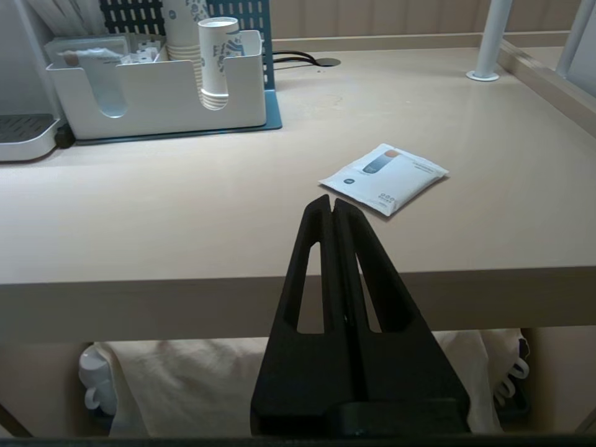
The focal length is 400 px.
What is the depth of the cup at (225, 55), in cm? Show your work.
Physical size ≈ 5.6 cm
Edges: (201, 57), (243, 54)
Size in pixels = √((243 − 201)² + (57 − 54)²) = 42 px
Depth = focal length × physical size ÷ size in pixels = 400 × 5.6 ÷ 42 = 53.3 cm
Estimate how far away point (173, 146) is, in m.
0.559
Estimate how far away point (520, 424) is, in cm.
72.2
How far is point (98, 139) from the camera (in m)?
0.579
